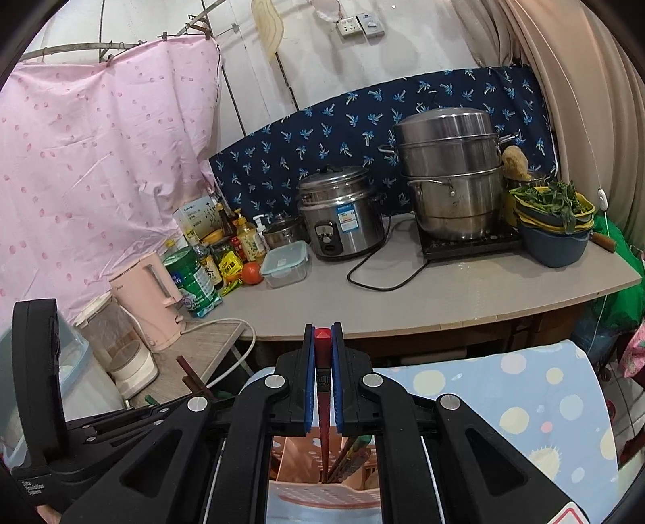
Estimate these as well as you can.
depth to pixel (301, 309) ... 0.611 m
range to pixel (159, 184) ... 0.783 m
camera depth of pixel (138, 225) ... 0.680 m
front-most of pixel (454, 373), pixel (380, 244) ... pixel (454, 373)
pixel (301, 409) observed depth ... 0.070 m
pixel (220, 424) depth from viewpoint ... 0.064 m
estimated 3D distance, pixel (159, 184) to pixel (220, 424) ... 1.025 m
